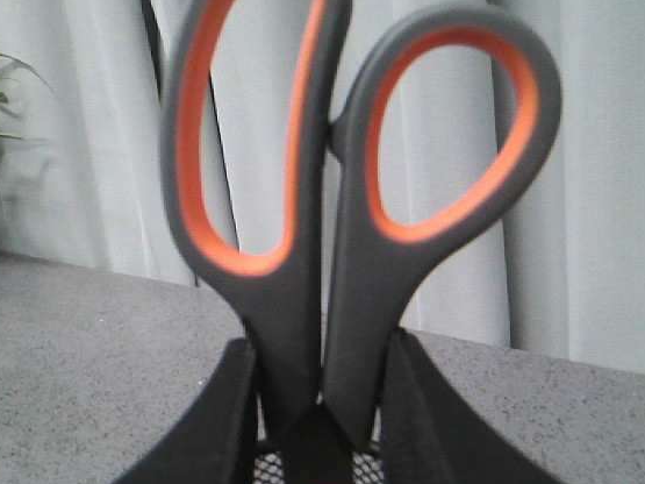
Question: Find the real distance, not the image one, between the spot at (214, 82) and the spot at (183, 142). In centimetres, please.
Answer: About 42.8 cm

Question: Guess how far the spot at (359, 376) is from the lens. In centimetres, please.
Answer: About 12.1 cm

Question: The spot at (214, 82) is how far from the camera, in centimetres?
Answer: About 52.0 cm

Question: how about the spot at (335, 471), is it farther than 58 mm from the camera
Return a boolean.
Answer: True

